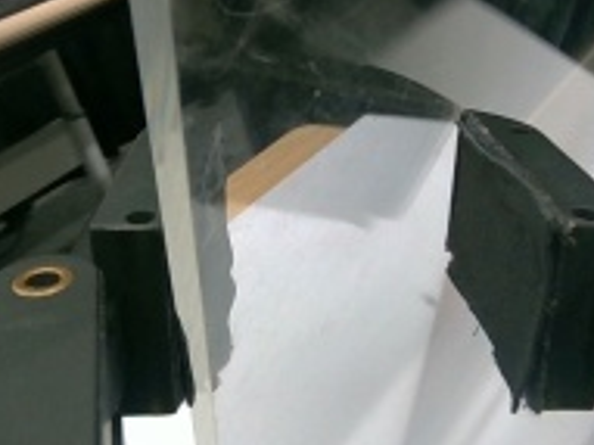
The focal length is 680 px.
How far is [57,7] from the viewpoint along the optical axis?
1.475m

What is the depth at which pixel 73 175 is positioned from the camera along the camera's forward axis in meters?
2.404

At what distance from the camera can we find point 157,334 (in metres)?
0.086

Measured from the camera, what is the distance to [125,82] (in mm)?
2565

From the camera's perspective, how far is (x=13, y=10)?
1.550 metres

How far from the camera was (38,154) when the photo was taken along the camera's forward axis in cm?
191.1

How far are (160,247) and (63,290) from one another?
12mm

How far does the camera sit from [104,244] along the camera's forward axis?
0.082m

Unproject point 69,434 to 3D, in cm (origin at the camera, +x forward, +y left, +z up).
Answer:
(5.7, 1.9, -1.8)

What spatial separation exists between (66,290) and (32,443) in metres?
0.022

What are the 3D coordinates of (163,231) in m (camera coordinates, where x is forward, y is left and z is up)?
(0.083, 0.016, -0.001)

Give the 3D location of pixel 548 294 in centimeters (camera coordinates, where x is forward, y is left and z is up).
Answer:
(8.0, -3.0, -0.8)

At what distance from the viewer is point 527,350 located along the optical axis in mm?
86

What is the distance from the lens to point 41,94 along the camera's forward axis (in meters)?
2.096
